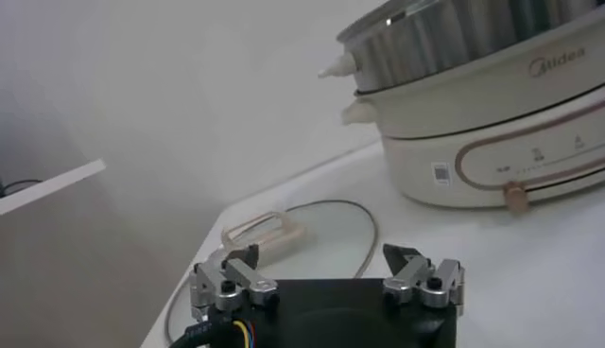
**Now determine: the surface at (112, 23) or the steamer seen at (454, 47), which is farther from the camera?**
The surface at (112, 23).

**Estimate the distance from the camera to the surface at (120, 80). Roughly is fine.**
~0.69 m.

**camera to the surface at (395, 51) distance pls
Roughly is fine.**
~0.28 m.

